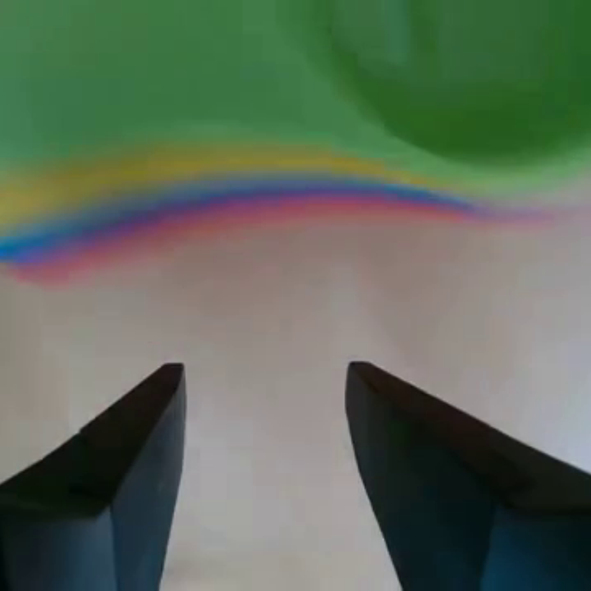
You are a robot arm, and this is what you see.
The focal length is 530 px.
The gripper's remaining advance to be level with the handles at (196, 204) is 3.2 centimeters.
Relative to the gripper, the handles at (196, 204) is on the left.
To face the handles at (196, 204) head-on, the arm should shift in its camera frame up.
